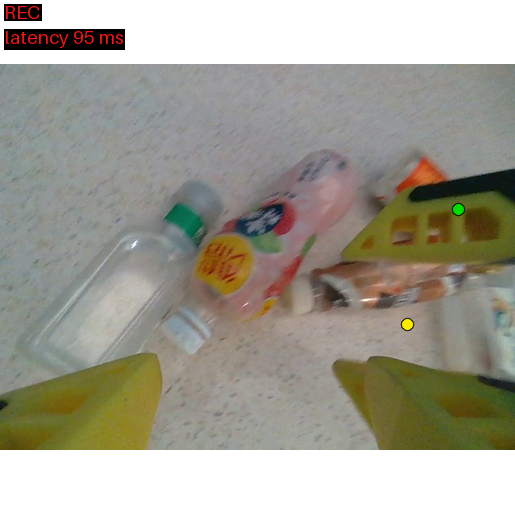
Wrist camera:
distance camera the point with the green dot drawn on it The camera is 3.9 in from the point with the green dot drawn on it.
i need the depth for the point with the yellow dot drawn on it 12.3 in, roughly.
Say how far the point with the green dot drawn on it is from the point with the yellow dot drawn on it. Estimated: 9.7 in.
